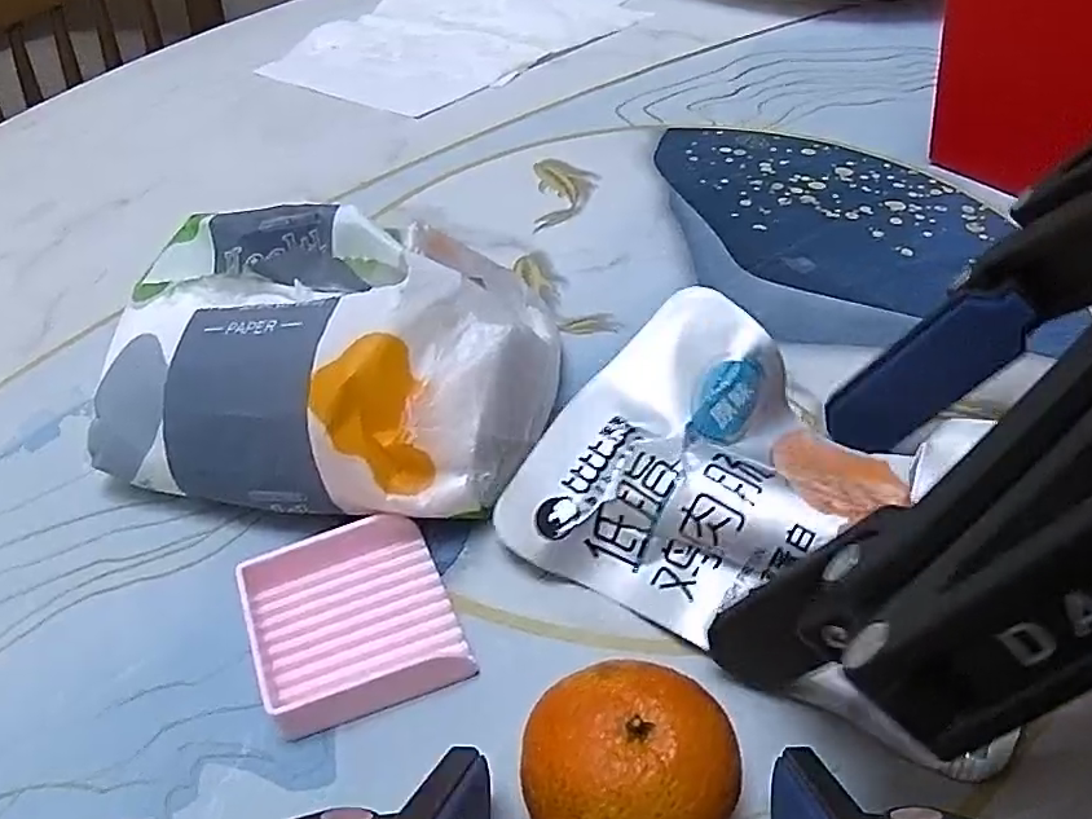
As the camera sees it, how much left or right, up or down, and forward or back does the red box at [1068, 34] need to travel to get to the tissue pack at [317, 370]? Measure in inches.
8.3 in left / 5.2 in down / 2.9 in back.
From the camera's view, to reach the orange mandarin at [630, 767], which way must the pink ridged tray at [352, 622] travel horizontally?
Right.
Does the pouch at [660, 506] appear to the left or to the right of the pink ridged tray at [352, 622] in the frame?
Right.
With the pink ridged tray at [352, 622] as the fixed target, is the orange mandarin at [630, 767] moved down or up in the image?
Up.
